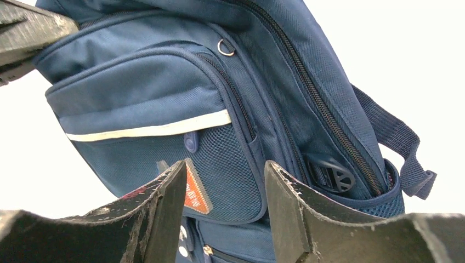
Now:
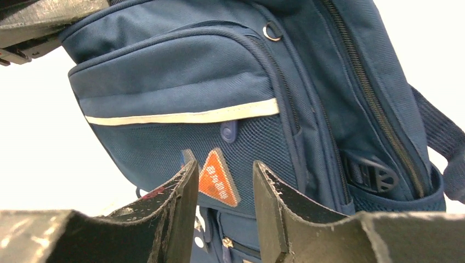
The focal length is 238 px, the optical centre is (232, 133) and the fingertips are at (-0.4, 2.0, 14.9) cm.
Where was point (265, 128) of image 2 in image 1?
[221, 138]
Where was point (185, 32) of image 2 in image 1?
[141, 53]
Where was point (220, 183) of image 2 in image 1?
[192, 191]
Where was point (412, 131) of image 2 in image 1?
[361, 134]
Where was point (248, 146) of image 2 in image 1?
[209, 154]
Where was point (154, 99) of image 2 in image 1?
[122, 115]
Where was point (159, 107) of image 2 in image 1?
[127, 122]
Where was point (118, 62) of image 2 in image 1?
[86, 82]
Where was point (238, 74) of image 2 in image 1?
[192, 88]
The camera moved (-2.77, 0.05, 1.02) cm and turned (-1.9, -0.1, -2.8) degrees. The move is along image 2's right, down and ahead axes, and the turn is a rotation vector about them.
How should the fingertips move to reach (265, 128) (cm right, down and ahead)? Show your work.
Same point in image 1: (221, 138)
Lens distortion: small
Without the rotation = (221, 138) rotated by (1.9, 0.1, 2.8) degrees = (221, 130)
Disparity in x = 221 - 265 = -44 px
Pixels from centre = 221 - 232 = -11 px
Depth = (focal length × move right - pixels from centre × move ahead) / disparity = (238 × (-2.77) - (-11) × 1.02) / (-44) = (-659.26 - (-11.22)) / (-44) = -648.04 / (-44) = 14.7 cm
Right of the camera = (x - centre x) × depth / focal length = (265 - 232) × 14.7 / 238 = 2.0 cm
Down from the camera = (y - centre y) × depth / focal length = (128 - 133) × 14.7 / 238 = -0.3 cm
Offset = (right, down, depth) - fingertips = (2.0, -0.3, 14.7) - (-0.4, 2.0, 14.9) = (2.4, -2.3, -0.2) cm
Between the fingers? no
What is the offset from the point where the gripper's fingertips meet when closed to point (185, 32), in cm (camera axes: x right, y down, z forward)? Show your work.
Same point in image 1: (141, 53)
Lens distortion: small
Without the rotation = (141, 53) rotated by (1.9, 0.1, 2.8) degrees = (145, 40)
Disparity in x = 145 - 185 = -40 px
Pixels from centre = 145 - 232 = -87 px
Depth = (focal length × move right - pixels from centre × move ahead) / disparity = (238 × (-2.77) - (-87) × 1.02) / (-40) = (-659.26 - (-88.74)) / (-40) = -570.52 / (-40) = 14.3 cm
Right of the camera = (x - centre x) × depth / focal length = (185 - 232) × 14.3 / 238 = -2.8 cm
Down from the camera = (y - centre y) × depth / focal length = (32 - 133) × 14.3 / 238 = -6.1 cm
Offset = (right, down, depth) - fingertips = (-2.8, -6.1, 14.3) - (-0.4, 2.0, 14.9) = (-2.4, -8.1, -0.6) cm
Between the fingers? no
